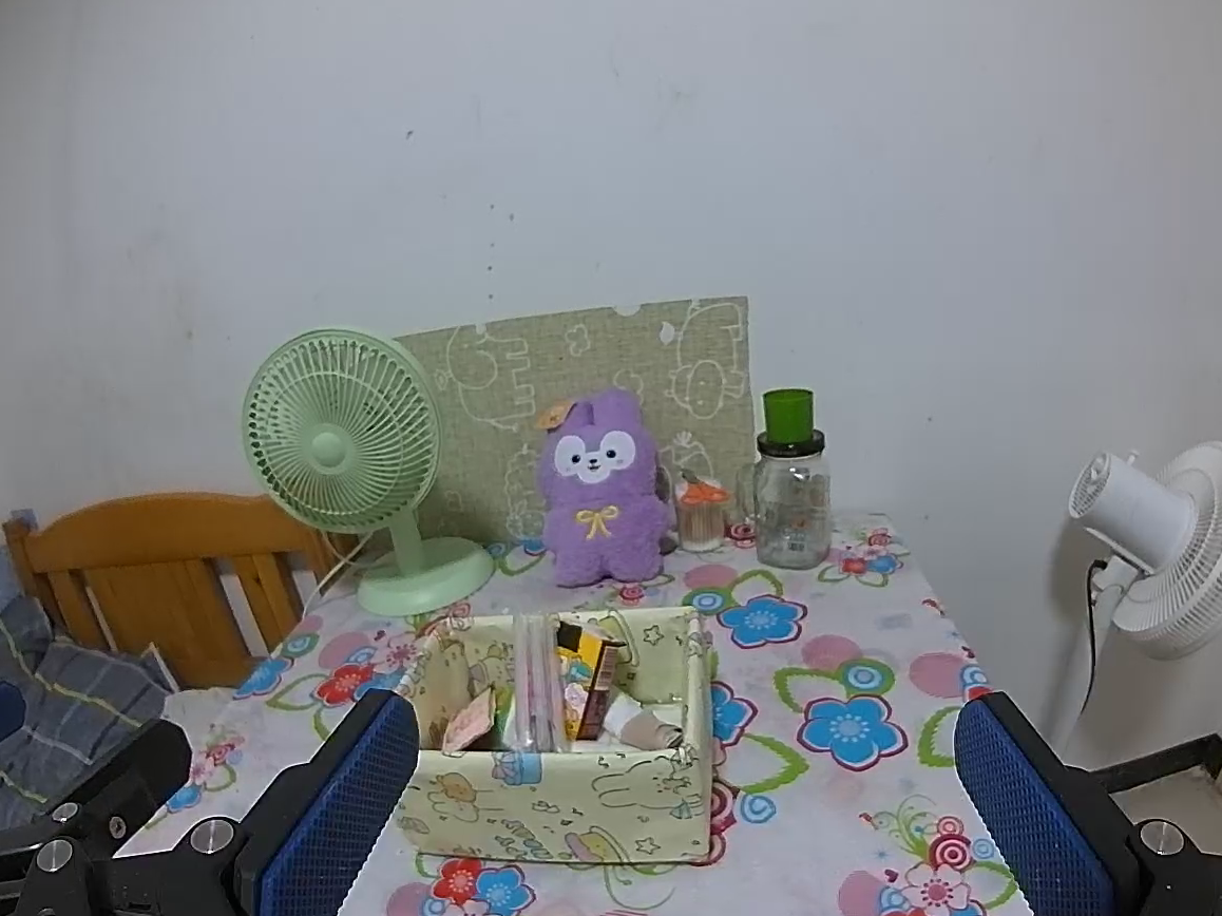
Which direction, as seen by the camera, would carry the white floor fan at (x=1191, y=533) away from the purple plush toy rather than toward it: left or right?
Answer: right
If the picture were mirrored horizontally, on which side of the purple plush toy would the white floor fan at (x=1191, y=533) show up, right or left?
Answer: left
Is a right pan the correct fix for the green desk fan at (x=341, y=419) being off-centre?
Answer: no
